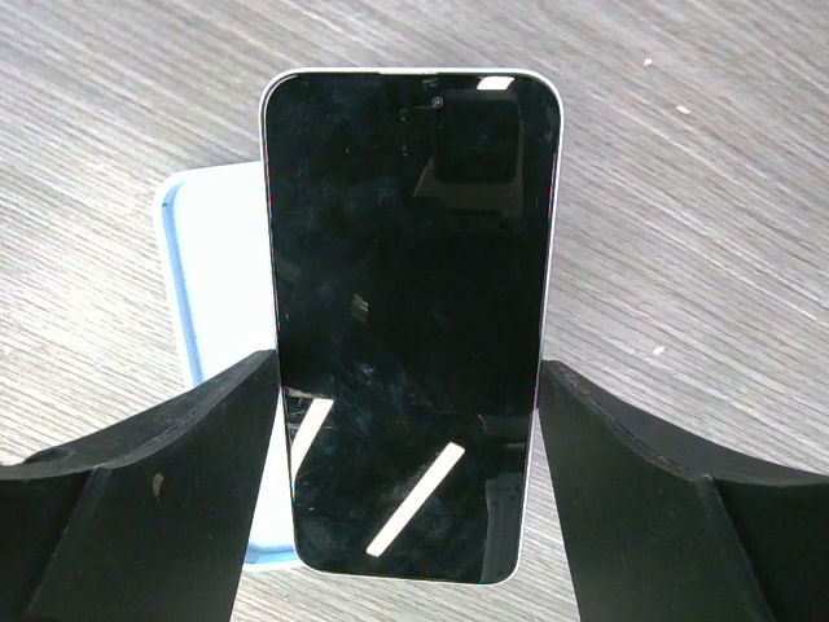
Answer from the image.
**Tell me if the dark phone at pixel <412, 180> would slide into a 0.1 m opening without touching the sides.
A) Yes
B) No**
A)

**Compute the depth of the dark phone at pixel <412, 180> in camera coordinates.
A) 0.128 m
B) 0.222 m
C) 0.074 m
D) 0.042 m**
A)

